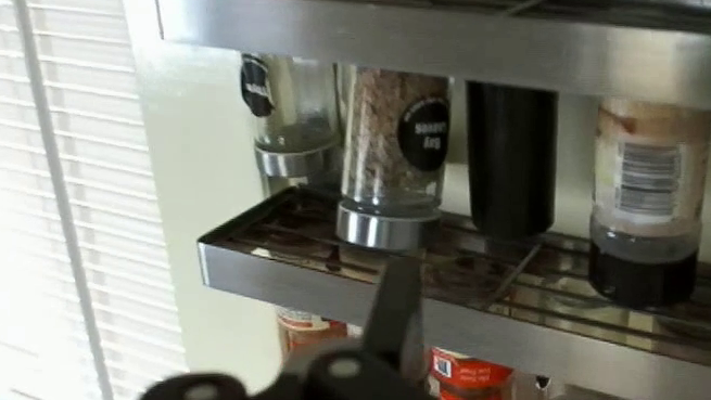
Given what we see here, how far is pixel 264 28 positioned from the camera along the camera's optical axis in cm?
33.6

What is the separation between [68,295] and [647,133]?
64.9cm

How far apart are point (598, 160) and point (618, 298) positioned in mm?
56

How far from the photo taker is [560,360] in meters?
0.317

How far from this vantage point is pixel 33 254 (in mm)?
801

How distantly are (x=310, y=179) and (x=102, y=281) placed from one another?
0.372m

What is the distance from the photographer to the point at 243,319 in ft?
1.699

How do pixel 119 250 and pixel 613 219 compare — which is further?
pixel 119 250

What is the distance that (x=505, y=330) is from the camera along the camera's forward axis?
1.075 feet

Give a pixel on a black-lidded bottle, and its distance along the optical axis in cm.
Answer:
(646, 179), 27.9 cm

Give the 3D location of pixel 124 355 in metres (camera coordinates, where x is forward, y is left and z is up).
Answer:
(0.786, 0.211, -0.145)

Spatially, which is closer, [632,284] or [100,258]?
[632,284]

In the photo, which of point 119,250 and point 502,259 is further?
point 119,250

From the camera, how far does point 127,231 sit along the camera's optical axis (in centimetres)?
70.7

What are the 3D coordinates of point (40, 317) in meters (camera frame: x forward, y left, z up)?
(0.840, 0.303, -0.115)

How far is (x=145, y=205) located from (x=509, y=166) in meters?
0.422

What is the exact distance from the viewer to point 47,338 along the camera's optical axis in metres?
0.847

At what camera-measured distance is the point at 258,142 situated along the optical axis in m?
0.421

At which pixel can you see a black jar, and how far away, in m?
[510, 158], 0.327 m
